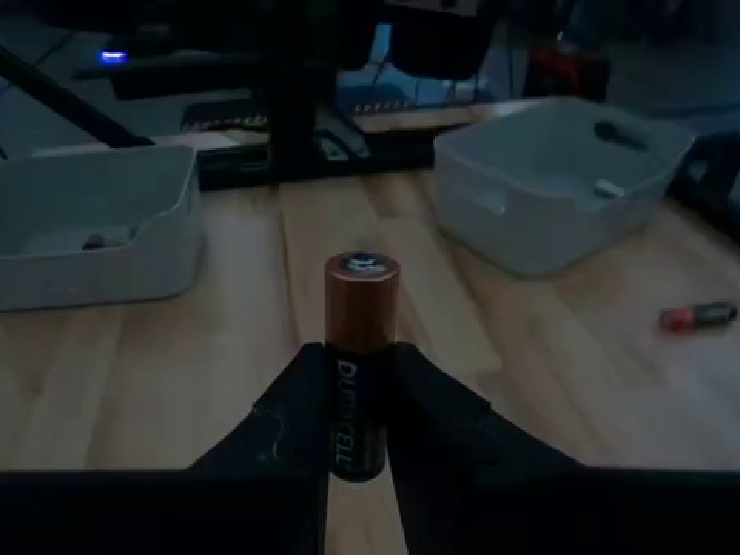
Q1. To pick up the tray at (568, 154), how wide is it across? Measure in centimetres.
A1. 19.3

Q2. Which of the tray at (568, 154) and the upright Duracell battery at (361, 363) is at the front, depth-wise?
A2. upright Duracell battery

